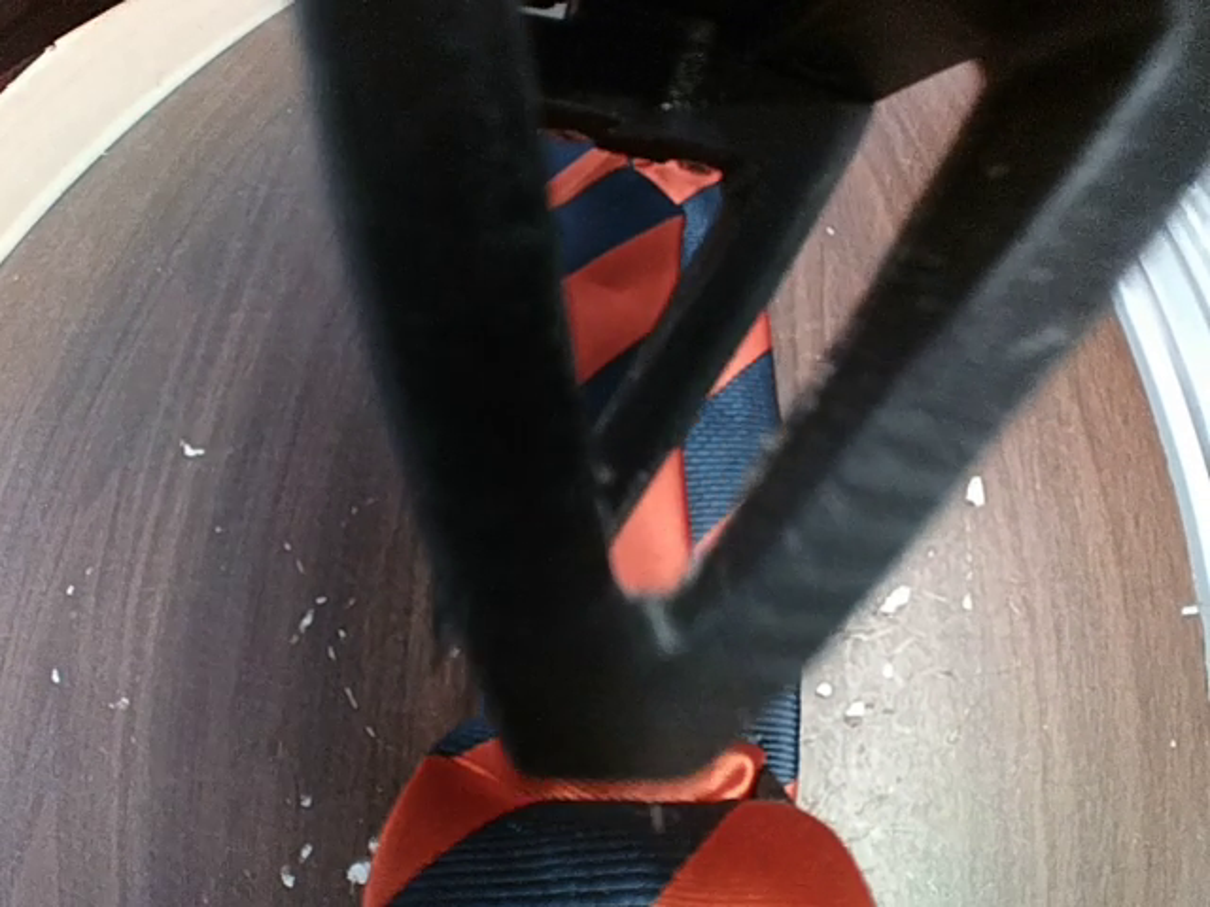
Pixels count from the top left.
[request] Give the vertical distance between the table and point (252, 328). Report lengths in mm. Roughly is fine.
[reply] 0 mm.
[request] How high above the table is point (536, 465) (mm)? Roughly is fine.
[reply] 85 mm.
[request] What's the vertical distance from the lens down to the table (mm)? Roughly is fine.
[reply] 115 mm.
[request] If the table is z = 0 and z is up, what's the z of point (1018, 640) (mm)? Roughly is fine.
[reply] 0 mm.
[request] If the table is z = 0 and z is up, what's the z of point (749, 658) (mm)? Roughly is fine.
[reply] 73 mm.
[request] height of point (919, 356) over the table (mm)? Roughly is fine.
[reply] 86 mm.
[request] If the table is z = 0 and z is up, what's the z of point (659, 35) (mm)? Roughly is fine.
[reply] 72 mm.
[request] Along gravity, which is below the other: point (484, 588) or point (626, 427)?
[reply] Point (626, 427).
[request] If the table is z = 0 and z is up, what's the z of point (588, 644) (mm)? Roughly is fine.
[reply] 76 mm.
